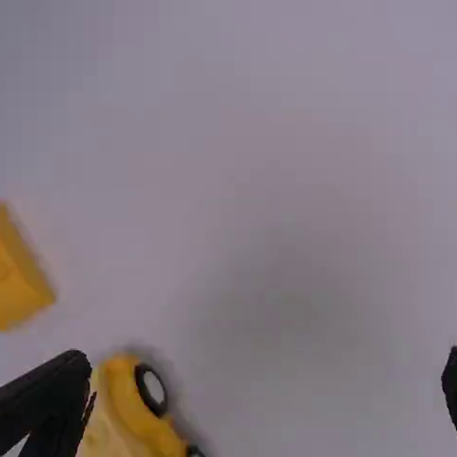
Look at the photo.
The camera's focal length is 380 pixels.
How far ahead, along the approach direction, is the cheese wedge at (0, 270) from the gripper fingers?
Approximately 8.1 centimetres.
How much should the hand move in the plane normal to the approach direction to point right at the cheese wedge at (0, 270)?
12.9 centimetres to the left / 2.1 centimetres down.
